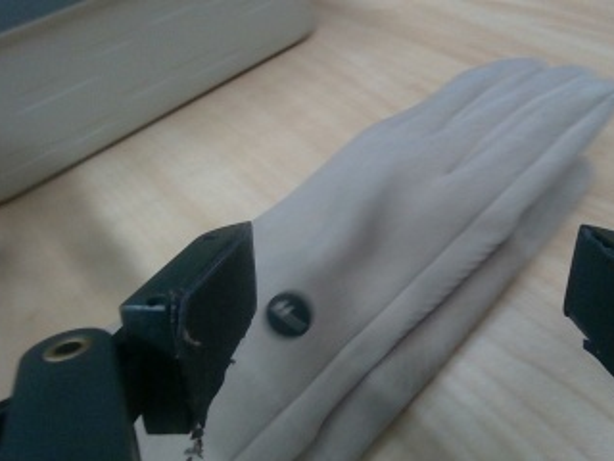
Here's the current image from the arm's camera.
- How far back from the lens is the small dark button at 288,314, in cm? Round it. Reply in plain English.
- It's 13 centimetres away.
